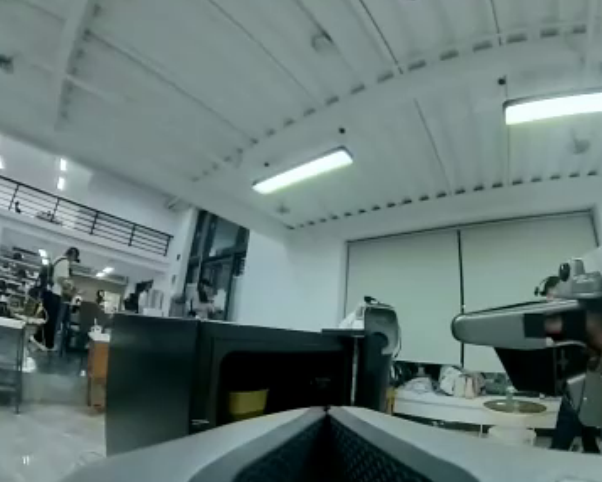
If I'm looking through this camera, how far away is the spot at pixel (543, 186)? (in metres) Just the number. 2.236
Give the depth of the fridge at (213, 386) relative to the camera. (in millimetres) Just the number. 248
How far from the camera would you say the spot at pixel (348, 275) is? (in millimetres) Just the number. 3886
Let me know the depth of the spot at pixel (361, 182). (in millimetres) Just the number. 3107
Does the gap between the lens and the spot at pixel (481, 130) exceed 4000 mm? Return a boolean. false
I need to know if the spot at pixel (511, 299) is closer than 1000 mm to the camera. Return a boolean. false
